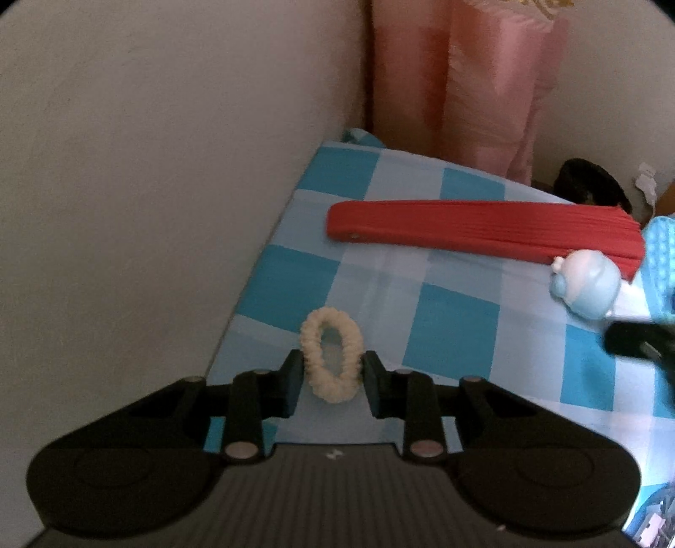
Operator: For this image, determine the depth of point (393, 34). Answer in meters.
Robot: 0.258
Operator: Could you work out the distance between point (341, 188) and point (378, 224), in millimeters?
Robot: 50
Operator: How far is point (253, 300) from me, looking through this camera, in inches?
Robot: 7.7
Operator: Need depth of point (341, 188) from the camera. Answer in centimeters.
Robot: 23.4
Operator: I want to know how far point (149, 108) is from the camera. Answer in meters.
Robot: 0.088
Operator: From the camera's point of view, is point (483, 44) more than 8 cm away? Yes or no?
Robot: Yes
